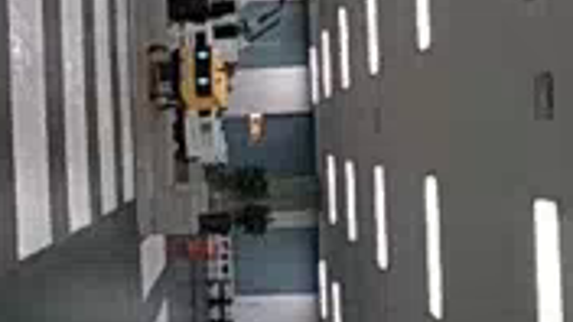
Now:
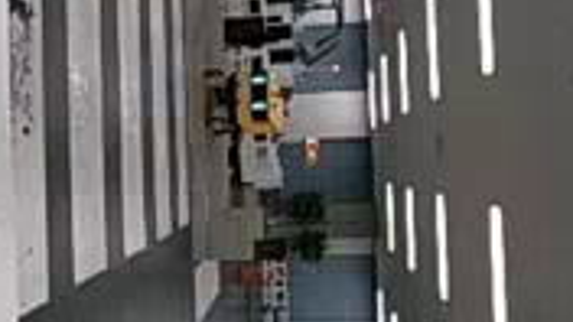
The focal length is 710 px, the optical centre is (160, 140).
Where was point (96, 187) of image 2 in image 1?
[39, 162]
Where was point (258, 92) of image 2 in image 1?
[202, 67]
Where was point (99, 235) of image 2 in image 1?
[43, 211]
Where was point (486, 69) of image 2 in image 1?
[423, 45]
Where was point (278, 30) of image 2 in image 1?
[221, 6]
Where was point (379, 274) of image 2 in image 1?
[321, 245]
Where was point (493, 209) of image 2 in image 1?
[428, 180]
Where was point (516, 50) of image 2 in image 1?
[451, 26]
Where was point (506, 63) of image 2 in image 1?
[441, 38]
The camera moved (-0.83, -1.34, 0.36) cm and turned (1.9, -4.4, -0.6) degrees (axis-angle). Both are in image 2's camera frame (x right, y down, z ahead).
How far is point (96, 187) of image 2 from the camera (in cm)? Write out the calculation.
Same point in image 1: (39, 162)
Lens distortion: small
Corrected for the turn = (39, 162) rotated by (-1.9, 4.4, 0.6) degrees = (94, 184)
Disparity in y = 184 - 187 = -3 px, too small to triangulate
Depth ~ 354.1 cm
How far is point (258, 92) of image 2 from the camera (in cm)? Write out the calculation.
Same point in image 1: (202, 67)
Lens distortion: small
Corrected for the turn = (202, 67) rotated by (-1.9, 4.4, 0.6) degrees = (258, 91)
Disparity in y = 91 - 92 = -1 px, too small to triangulate
Depth ~ 701.8 cm
